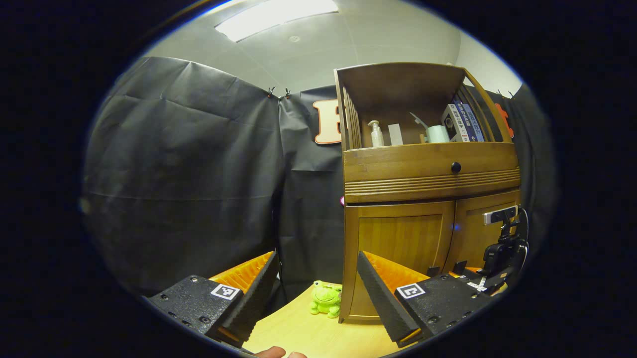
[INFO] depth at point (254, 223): 561 mm
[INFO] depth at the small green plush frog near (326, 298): 427 mm
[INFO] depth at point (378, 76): 481 mm
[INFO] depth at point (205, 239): 404 mm
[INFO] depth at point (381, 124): 683 mm
